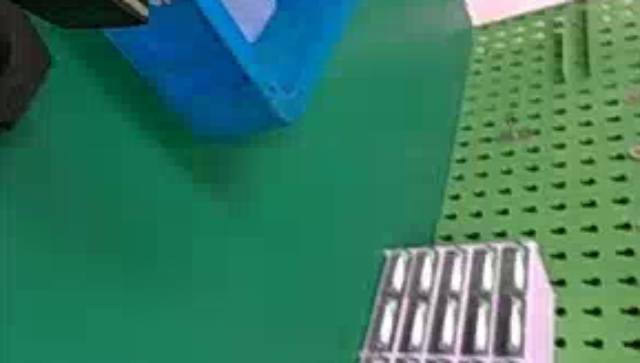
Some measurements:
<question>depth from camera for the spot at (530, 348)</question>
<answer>51.9cm</answer>
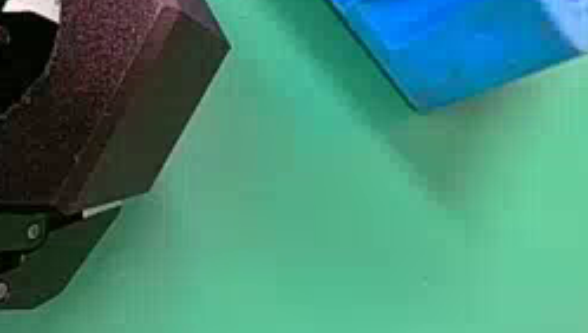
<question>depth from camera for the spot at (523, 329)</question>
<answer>31.6cm</answer>
